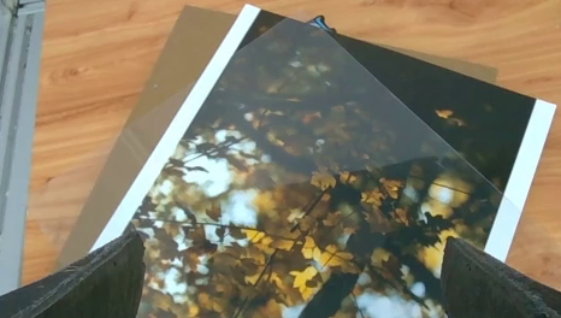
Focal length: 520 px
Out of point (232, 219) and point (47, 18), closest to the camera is point (232, 219).
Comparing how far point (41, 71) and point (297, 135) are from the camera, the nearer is point (297, 135).
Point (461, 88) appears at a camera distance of 451mm.
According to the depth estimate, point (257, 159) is 441mm from the camera.
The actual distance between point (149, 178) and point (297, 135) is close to 131mm.
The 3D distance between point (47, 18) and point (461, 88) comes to 435mm.
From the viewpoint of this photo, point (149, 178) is 443mm away.
